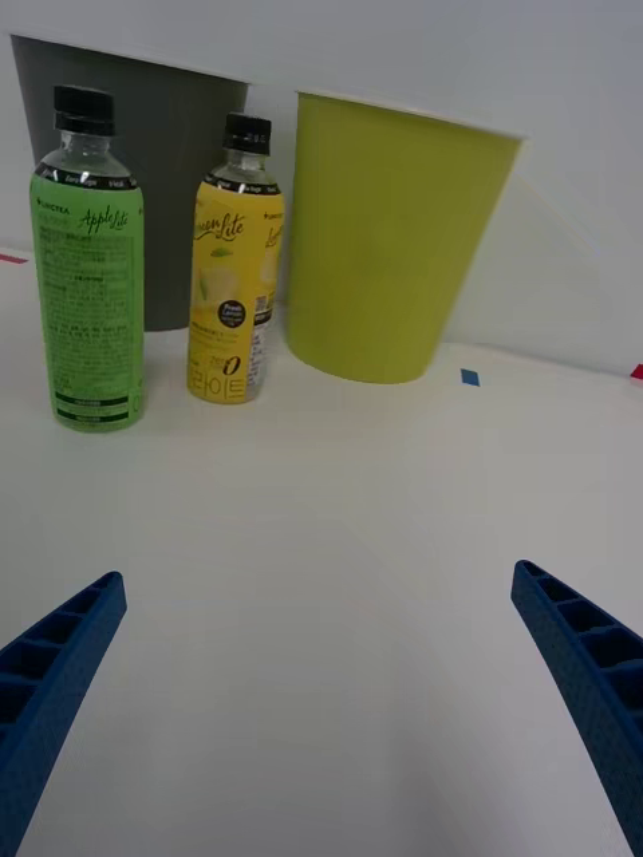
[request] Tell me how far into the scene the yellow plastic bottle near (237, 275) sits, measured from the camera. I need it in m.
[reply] 0.374 meters
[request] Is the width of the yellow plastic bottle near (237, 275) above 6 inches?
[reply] no
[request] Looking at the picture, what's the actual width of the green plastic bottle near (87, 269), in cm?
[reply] 6.2 centimeters
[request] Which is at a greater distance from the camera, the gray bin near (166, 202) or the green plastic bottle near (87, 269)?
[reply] the gray bin
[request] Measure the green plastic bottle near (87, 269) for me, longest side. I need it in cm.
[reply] 20.5 centimeters
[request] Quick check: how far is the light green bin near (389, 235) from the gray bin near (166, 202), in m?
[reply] 0.198 meters
